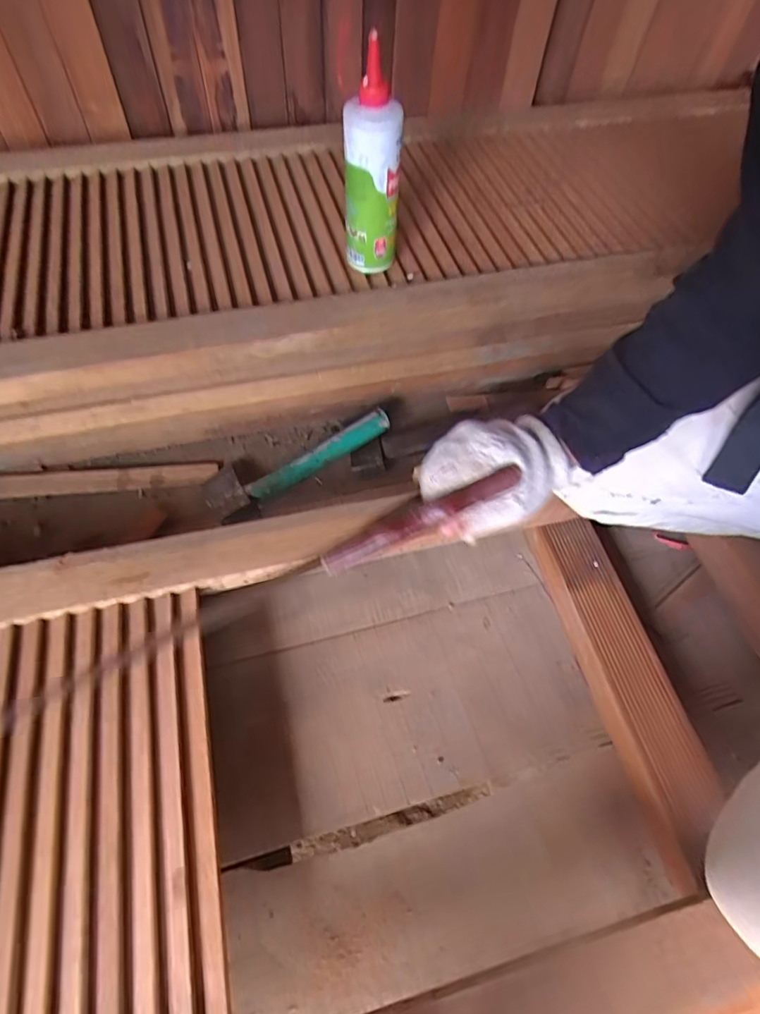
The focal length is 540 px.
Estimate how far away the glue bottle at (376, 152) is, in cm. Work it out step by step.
Edges: (372, 29), (370, 275)
Real size ≈ 29.2 cm
Size in the image = √((372 − 370)² + (275 − 29)²) = 246 px
Depth = focal length × real size / size in the image = 540 × 29.2 / 246 = 64.1 cm
